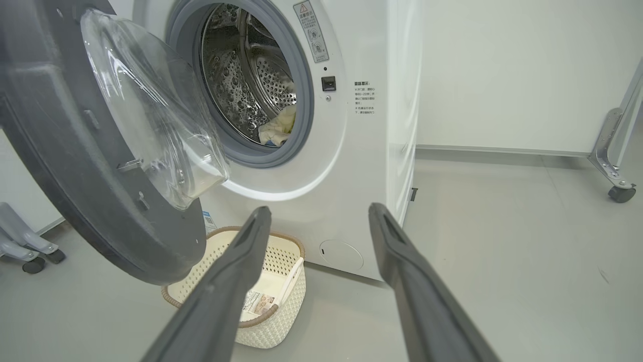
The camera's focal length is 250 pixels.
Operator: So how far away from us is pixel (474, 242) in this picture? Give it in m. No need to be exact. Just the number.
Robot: 0.66
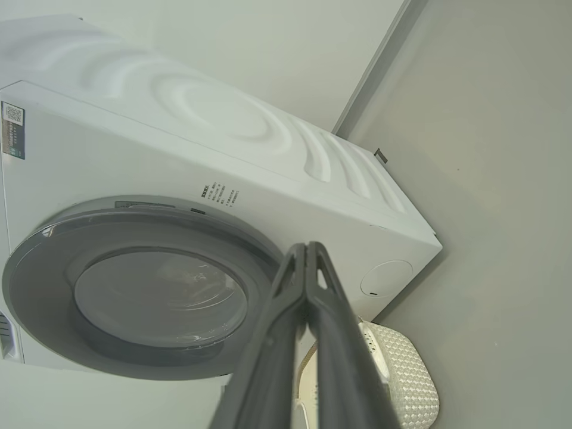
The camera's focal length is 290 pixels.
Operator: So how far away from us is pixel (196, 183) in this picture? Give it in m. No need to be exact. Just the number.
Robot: 0.39
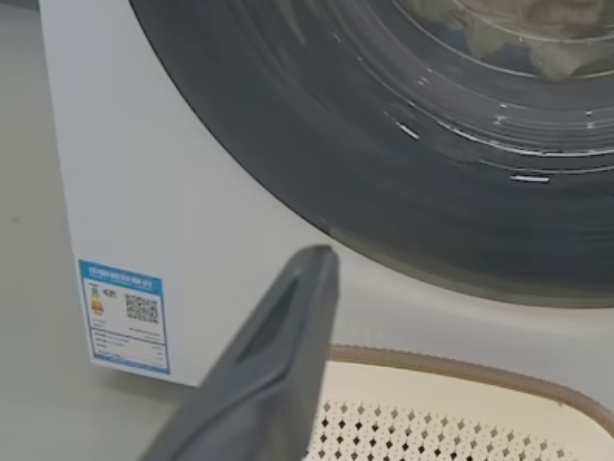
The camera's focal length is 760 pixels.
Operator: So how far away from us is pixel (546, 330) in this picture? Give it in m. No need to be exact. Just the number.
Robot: 0.52
